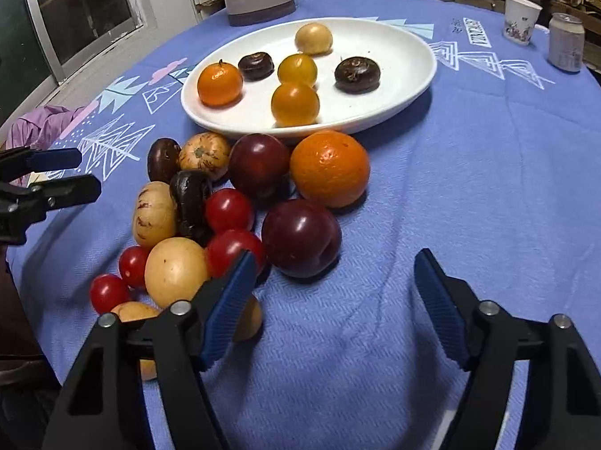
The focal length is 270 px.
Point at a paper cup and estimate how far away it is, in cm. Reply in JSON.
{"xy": [520, 13], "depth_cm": 31.9}
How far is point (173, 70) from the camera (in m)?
0.371
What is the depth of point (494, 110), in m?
0.228
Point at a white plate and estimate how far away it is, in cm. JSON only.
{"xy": [406, 61], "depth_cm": 26.7}
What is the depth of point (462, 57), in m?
0.310
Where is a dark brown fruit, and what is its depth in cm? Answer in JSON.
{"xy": [257, 65], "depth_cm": 26.6}
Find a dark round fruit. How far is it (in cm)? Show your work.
Location: (356, 75)
Endpoints: (334, 75), (380, 75)
Span in pixels = 380 − 334 = 46 px
Real span ≈ 4.2 cm
Distance from the camera = focal length × real span ÷ span in pixels = 270 × 4.2 ÷ 46 = 24.7 cm
